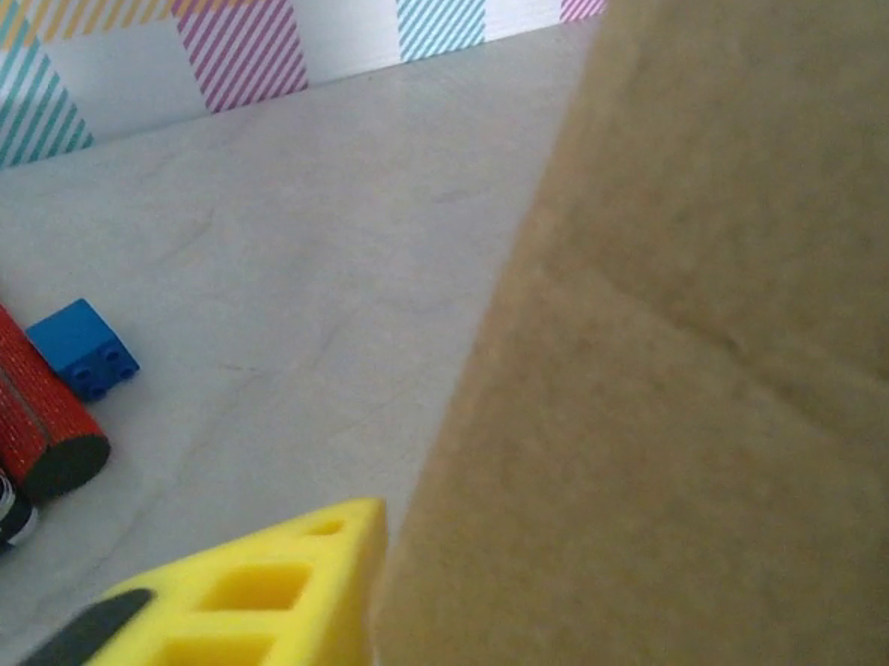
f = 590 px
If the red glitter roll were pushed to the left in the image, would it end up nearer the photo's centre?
no
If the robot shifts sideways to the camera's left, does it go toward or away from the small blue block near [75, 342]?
toward
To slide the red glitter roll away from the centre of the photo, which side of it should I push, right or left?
right
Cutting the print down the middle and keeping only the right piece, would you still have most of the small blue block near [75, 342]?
no
